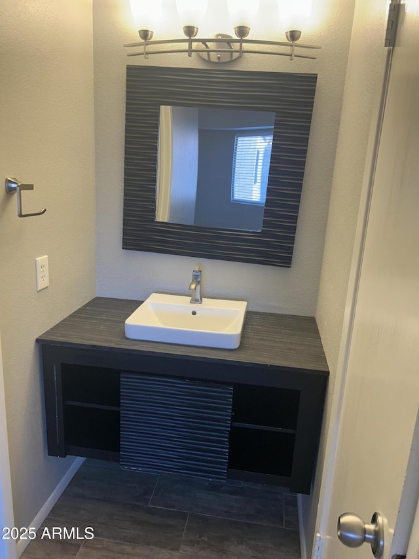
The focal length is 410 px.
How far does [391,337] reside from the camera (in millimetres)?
683

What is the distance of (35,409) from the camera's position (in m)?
1.61

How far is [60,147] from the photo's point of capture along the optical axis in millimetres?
1626

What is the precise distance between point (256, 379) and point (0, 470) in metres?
0.92

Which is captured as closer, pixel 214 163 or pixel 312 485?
pixel 312 485

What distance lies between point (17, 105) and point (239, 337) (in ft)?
3.65

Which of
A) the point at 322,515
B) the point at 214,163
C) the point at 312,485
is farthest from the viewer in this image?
the point at 214,163

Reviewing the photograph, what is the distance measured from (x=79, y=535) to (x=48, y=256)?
1.17m

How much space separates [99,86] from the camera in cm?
188

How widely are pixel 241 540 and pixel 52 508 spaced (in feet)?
2.76

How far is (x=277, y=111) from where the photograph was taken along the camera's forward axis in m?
1.78

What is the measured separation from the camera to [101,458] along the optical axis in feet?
5.55

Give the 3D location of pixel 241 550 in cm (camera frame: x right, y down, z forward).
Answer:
(13, 111, 167)

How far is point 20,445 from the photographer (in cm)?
151

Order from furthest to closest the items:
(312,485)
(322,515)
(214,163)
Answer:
(214,163) > (312,485) > (322,515)

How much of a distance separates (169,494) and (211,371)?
32.1 inches

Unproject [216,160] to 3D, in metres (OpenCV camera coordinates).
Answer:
(0.03, -0.54, 1.85)

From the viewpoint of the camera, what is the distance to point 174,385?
1559 millimetres

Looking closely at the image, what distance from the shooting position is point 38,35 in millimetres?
1384

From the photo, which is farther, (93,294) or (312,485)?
(93,294)

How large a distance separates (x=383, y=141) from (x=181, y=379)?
1.07 metres

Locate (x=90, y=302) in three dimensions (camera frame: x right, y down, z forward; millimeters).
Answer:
(-593, 114, 2031)

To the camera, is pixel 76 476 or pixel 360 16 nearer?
pixel 360 16
